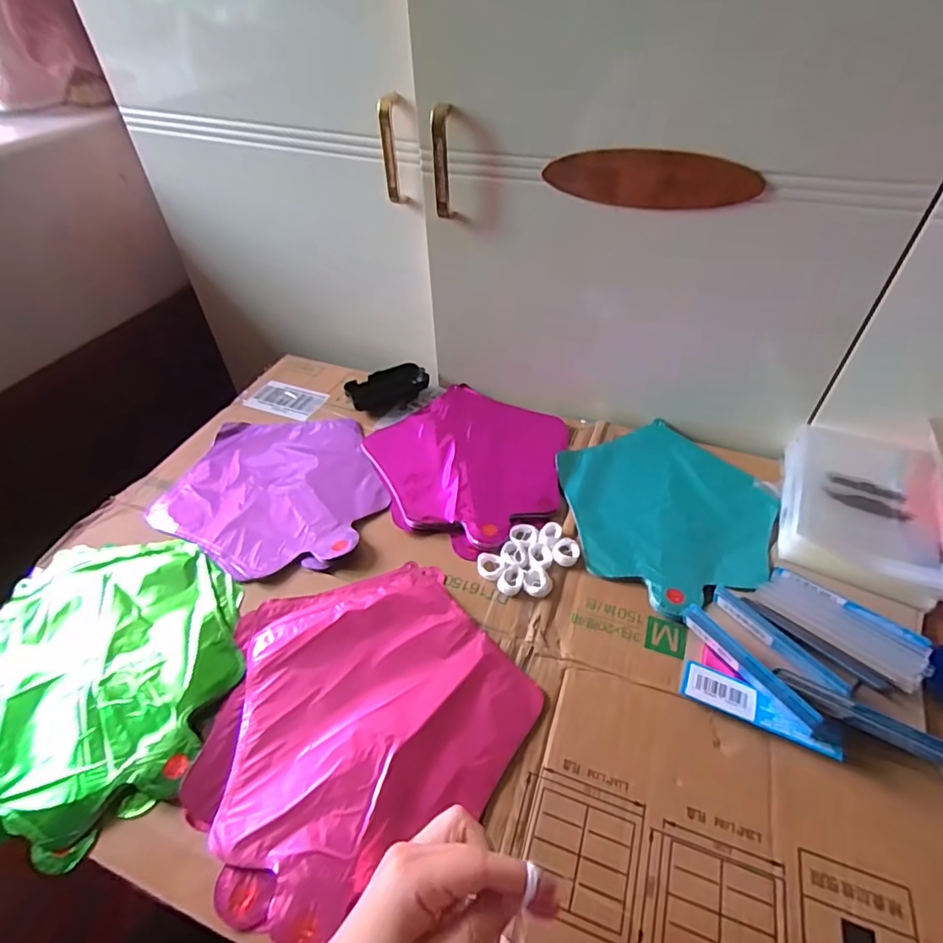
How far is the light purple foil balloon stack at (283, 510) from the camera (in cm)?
58.5
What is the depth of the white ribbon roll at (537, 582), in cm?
49.1
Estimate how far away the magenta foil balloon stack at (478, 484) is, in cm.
61.5
